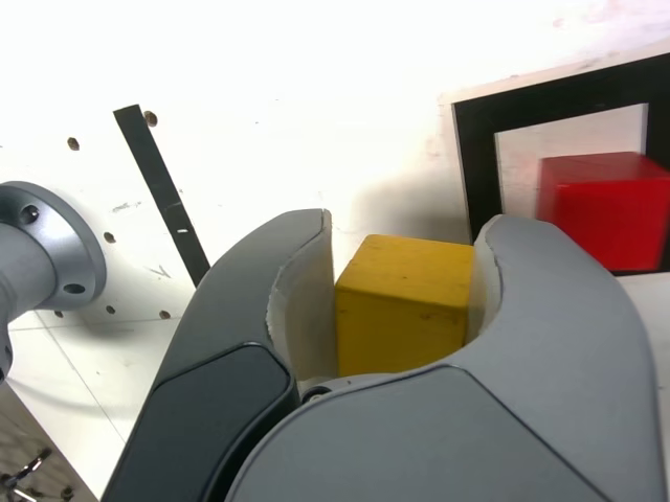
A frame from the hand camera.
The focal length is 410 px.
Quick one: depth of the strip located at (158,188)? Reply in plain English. Along the camera's viewing axis, the strip located at (158,188) is 0.261 m out.
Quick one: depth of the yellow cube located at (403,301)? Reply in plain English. Along the camera's viewing axis, the yellow cube located at (403,301) is 0.120 m out.
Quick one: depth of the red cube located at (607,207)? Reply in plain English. Along the camera's viewing axis, the red cube located at (607,207) is 0.163 m out.
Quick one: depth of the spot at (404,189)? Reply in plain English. Along the camera's viewing axis, the spot at (404,189) is 0.222 m out.
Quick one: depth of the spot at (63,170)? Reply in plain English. Along the camera's viewing axis, the spot at (63,170) is 0.273 m out.
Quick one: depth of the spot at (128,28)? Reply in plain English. Along the camera's viewing axis, the spot at (128,28) is 0.218 m out.
